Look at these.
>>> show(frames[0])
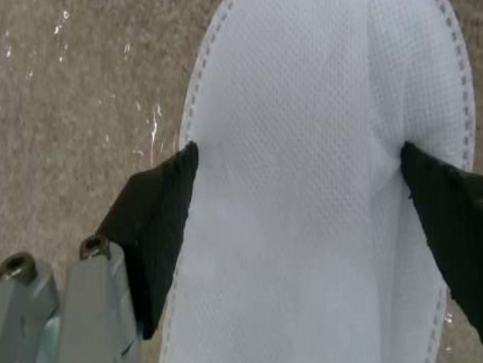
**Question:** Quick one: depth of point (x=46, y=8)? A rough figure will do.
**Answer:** 16 centimetres

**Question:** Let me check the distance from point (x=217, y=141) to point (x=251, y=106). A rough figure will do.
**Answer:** 2 centimetres

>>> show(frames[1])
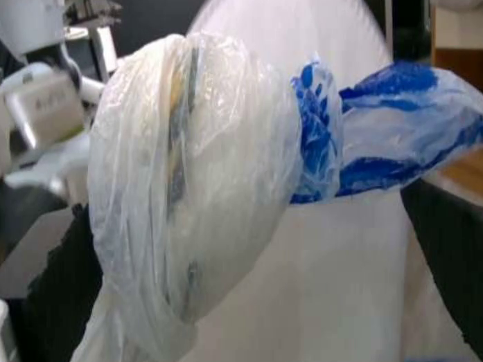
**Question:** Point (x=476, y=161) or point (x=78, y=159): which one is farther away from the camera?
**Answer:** point (x=78, y=159)

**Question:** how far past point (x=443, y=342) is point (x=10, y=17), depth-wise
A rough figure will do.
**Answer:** 61 centimetres

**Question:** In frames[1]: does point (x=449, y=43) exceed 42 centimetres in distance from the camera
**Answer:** yes

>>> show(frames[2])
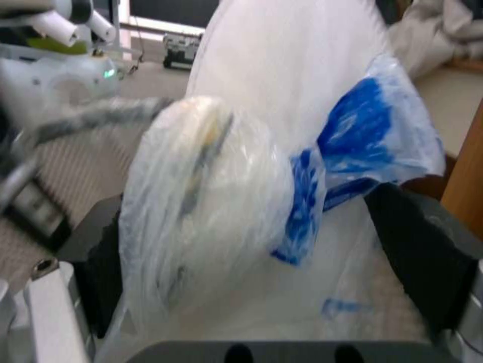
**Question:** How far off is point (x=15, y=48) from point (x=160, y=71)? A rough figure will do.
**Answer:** 155 centimetres

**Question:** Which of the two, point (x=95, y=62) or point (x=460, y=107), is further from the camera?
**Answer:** point (x=95, y=62)

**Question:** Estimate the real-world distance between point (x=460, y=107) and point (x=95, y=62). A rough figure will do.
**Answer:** 139 centimetres

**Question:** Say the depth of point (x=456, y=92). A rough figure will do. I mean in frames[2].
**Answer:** 58 centimetres

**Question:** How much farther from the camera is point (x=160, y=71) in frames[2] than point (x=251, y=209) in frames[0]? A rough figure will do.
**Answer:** 237 centimetres

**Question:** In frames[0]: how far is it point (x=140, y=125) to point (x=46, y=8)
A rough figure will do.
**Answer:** 6 centimetres

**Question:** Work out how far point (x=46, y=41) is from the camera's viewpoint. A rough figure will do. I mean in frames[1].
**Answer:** 123 centimetres

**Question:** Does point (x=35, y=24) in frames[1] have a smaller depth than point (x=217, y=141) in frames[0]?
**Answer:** no

